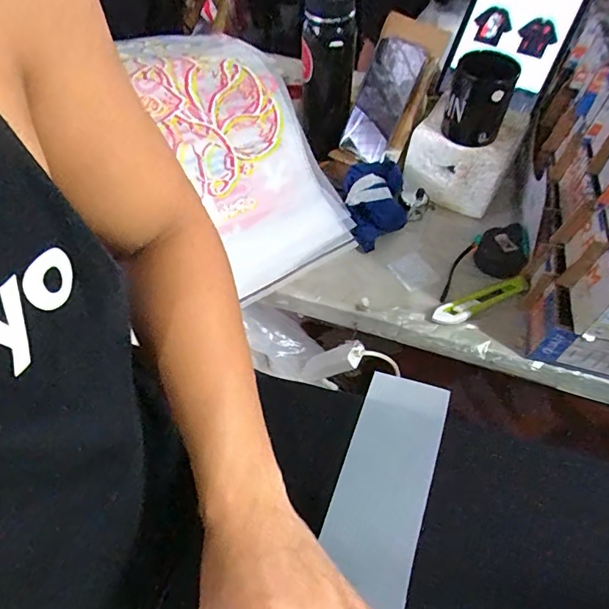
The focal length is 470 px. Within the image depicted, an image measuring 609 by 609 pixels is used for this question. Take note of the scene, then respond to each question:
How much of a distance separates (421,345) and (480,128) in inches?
12.44

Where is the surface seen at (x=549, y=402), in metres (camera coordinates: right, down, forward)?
(0.327, 0.131, 0.627)

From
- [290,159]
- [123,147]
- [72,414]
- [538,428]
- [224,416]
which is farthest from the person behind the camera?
[290,159]

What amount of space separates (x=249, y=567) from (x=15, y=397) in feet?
0.543

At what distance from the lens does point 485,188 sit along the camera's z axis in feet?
2.364

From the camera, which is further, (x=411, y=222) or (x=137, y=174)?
(x=411, y=222)

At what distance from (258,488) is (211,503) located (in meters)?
0.030

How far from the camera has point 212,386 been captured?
1.017ft

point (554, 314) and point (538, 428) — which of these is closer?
point (554, 314)

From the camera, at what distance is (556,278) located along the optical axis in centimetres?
57.0

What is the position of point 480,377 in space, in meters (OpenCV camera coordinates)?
(0.243, 0.100, 0.648)

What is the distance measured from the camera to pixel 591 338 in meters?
0.525

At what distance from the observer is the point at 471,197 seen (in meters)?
0.741

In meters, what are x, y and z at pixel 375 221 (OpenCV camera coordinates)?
(0.108, -0.127, 0.729)

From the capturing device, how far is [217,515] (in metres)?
0.290

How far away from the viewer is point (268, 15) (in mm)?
2534

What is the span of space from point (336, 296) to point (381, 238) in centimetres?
14.6

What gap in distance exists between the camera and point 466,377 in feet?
2.159

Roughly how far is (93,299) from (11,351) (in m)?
0.048

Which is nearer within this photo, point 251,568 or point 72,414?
point 72,414

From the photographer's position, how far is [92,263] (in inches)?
8.24

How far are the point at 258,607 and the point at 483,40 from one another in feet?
2.699

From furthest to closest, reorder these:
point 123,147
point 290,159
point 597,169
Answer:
point 290,159 → point 597,169 → point 123,147
